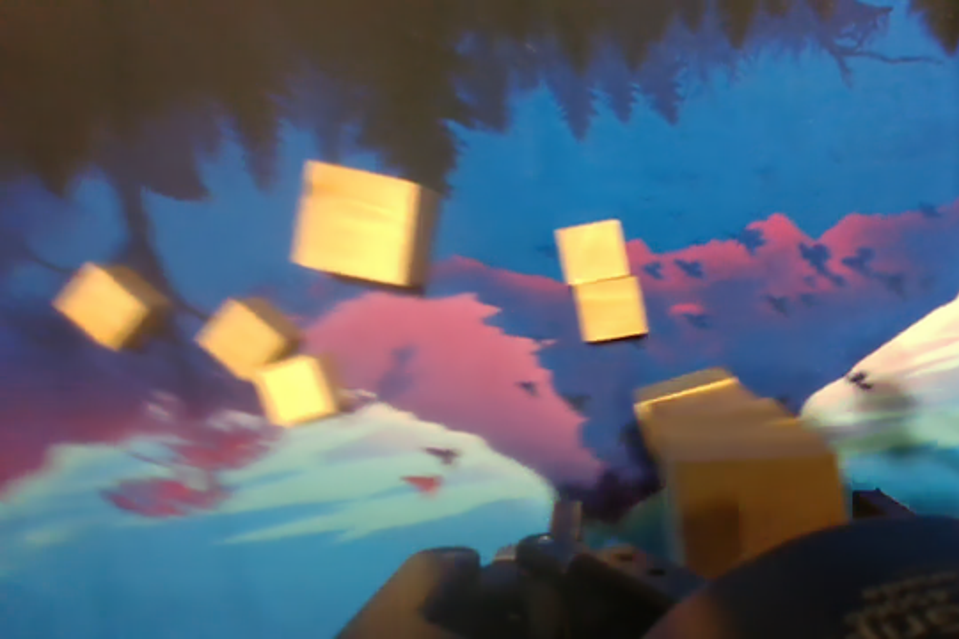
the large square cube located at x=368, y=212 real width = 7 centimeters
the large square cube located at x=368, y=212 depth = 38 centimeters
